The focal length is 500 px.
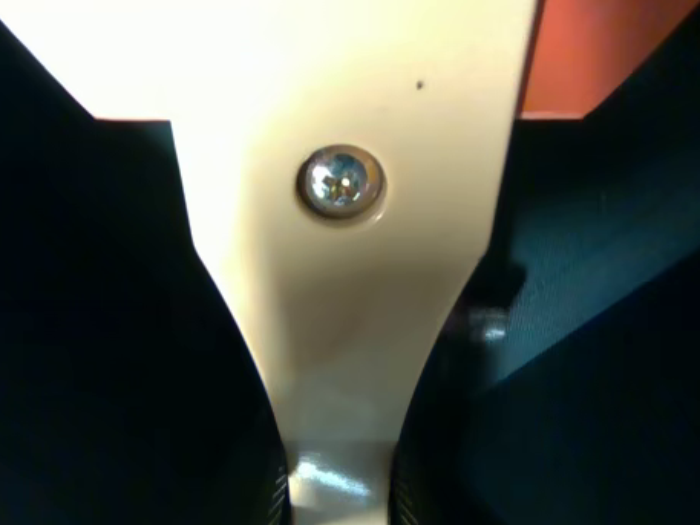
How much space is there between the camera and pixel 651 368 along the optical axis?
0.117 m

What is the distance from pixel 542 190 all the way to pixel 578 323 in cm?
4.3

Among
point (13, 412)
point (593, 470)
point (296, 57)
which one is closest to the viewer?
point (296, 57)

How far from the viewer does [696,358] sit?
10.9 cm

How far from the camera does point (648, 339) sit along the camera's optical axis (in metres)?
0.124

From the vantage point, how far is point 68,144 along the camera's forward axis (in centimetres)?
12.4

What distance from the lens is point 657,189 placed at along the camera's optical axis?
0.127 m

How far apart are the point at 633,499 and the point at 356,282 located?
3.07 inches

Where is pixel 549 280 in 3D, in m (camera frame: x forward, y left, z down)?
(0.139, -0.055, 0.005)

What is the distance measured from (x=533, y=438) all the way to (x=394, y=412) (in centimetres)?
7.1

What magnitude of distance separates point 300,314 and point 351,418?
0.021 meters

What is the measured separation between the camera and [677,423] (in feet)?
0.333

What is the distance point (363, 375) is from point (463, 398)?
9.7 cm

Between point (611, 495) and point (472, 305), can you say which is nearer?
point (611, 495)

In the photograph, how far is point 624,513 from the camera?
98 millimetres

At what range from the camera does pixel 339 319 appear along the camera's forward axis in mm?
65

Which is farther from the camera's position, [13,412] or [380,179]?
[13,412]

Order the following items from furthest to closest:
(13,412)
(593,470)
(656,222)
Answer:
(656,222)
(593,470)
(13,412)

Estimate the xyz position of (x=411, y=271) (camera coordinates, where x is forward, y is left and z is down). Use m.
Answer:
(0.061, -0.007, 0.001)

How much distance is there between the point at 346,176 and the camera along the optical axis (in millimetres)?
54

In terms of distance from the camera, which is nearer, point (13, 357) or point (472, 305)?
point (13, 357)

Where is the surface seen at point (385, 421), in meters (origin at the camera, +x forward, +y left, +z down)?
(0.076, -0.005, 0.024)
